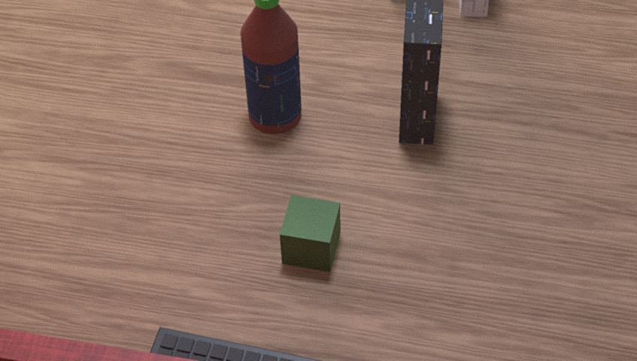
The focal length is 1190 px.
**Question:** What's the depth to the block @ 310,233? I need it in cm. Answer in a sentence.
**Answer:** The distance between the camera and the block @ 310,233 comes out to 135 cm.

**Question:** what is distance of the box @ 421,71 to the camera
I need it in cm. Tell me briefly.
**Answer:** The camera is separated from the box @ 421,71 by 140 cm.

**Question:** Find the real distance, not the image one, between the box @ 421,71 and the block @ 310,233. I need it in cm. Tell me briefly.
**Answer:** The box @ 421,71 and the block @ 310,233 are 24 cm apart.

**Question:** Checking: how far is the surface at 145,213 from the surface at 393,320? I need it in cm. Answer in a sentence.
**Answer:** The 3D distance between the surface at 145,213 and the surface at 393,320 comes to 33 cm.

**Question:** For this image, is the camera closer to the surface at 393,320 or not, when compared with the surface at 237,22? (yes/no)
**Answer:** yes

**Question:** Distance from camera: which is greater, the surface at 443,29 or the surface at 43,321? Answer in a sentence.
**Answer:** Between the surface at 443,29 and the surface at 43,321, the more distant from the lens is the surface at 443,29.

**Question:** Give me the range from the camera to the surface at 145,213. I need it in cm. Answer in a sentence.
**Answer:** In camera coordinates, the surface at 145,213 has a depth of 144 cm.

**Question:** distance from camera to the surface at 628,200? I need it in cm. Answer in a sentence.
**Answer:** The surface at 628,200 appears at a camera distance of 144 cm.

